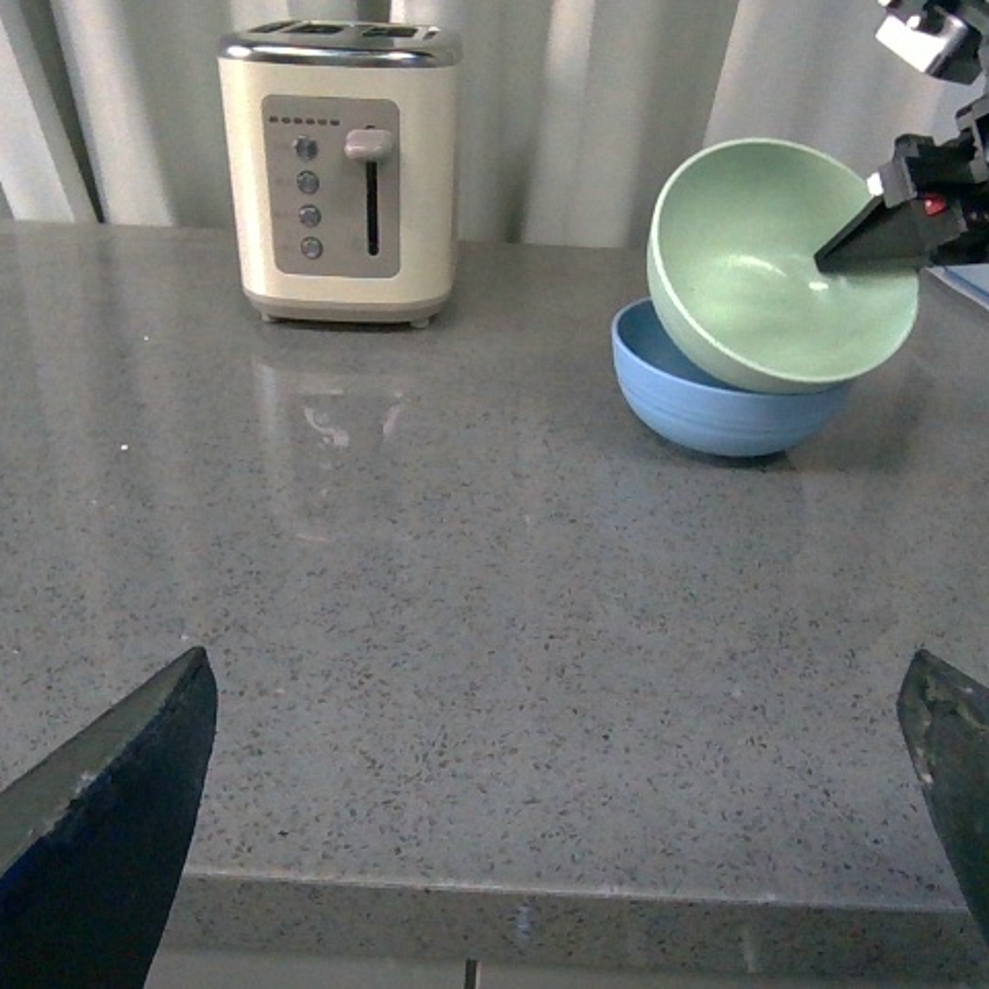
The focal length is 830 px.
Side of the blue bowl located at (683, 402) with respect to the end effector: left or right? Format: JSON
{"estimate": "right"}
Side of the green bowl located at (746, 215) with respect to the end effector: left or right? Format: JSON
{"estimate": "right"}
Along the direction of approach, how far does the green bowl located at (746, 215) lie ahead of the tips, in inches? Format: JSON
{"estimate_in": 15.5}
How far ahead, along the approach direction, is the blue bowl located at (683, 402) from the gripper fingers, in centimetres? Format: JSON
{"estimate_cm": 30.3}
